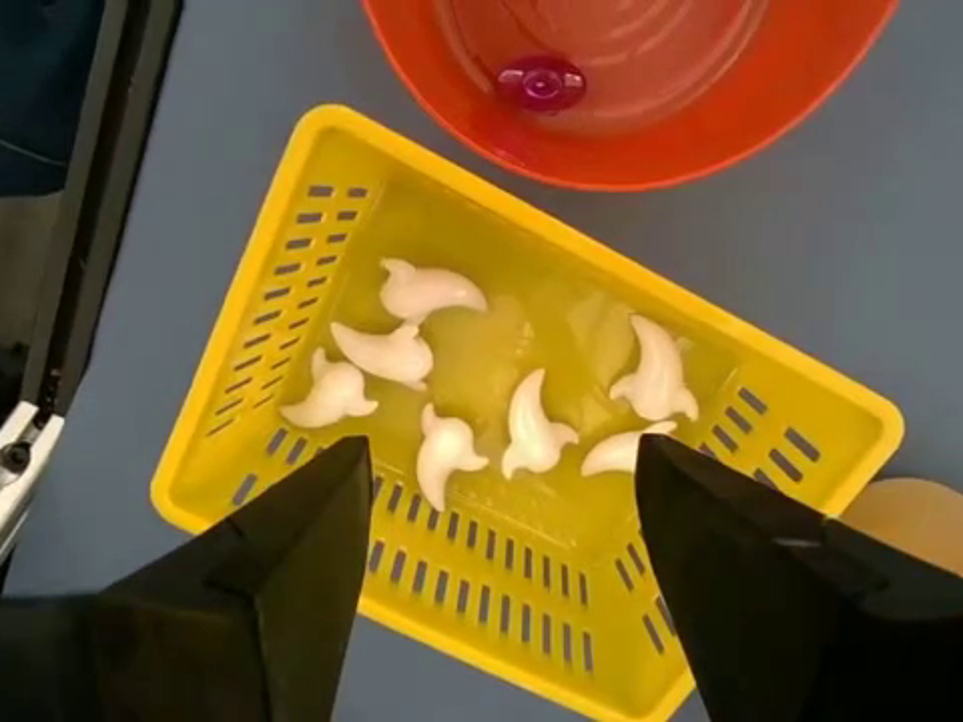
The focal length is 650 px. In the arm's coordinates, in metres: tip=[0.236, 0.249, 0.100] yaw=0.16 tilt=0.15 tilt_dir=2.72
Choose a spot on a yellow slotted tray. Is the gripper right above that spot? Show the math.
Yellow slotted tray: at (269, 434)
Spot straight below the gripper: (522, 335)
Offset right in the picture ≈ -0.078 m
Offset up in the picture ≈ -0.031 m
Picture right, in the arm's axes = (cos(yaw), sin(yaw)) = (cos(0.16), sin(0.16)) = (0.987, 0.159)
Picture up, in the arm's axes = (-sin(yaw), cos(yaw)) = (-0.159, 0.987)
Move = offset right × picture right + offset up × picture up = -0.078 × (0.987, 0.159) + (-0.031) × (-0.159, 0.987) = (-0.072, -0.043) m
Target = tip + move = (0.236, 0.249) + (-0.072, -0.043) = (0.164, 0.206) m
Length of the move = √((-0.072)² + (-0.043)²) = 0.084 m
Lined up (within 0.02 m)? 0.084 ≥ 0.02, so no
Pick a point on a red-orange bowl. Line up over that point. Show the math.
Red-orange bowl: at (771, 121)
Spot straight below the gripper: (522, 335)
Offset right in the picture ≈ 0.054 m
Offset up in the picture ≈ 0.059 m
Picture right, in the arm's axes = (cos(yaw), sin(yaw)) = (cos(0.16), sin(0.16)) = (0.987, 0.159)
Picture up, in the arm's axes = (-sin(yaw), cos(yaw)) = (-0.159, 0.987)
Move = offset right × picture right + offset up × picture up = 0.054 × (0.987, 0.159) + 0.059 × (-0.159, 0.987) = (0.044, 0.067) m
Target = tip + move = (0.236, 0.249) + (0.044, 0.067) = (0.280, 0.316) m
Length of the move = √(0.044² + 0.067²) = 0.080 m
Lined up before the move (within 0.02 m)? 0.080 ≥ 0.02, so no
